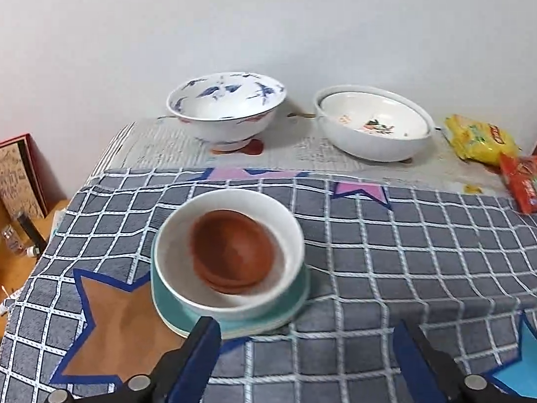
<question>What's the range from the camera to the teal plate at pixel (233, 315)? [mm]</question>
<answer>211</answer>
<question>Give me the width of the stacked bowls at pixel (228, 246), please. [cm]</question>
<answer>12</answer>
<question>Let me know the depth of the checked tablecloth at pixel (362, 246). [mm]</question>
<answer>343</answer>
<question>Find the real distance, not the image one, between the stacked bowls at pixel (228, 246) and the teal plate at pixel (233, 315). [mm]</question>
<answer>77</answer>
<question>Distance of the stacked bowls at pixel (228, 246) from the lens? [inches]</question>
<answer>11</answer>
